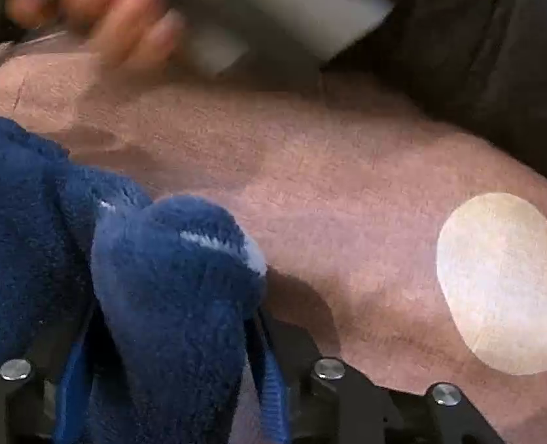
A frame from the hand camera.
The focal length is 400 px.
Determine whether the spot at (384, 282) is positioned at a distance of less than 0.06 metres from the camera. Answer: no
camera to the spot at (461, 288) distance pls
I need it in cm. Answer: roughly 12.7 centimetres
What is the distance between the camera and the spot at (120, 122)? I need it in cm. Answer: roughly 16.1 centimetres
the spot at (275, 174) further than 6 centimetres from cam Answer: yes
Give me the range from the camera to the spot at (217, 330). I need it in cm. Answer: roughly 8.0 centimetres
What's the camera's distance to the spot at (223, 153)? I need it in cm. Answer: roughly 15.4 centimetres
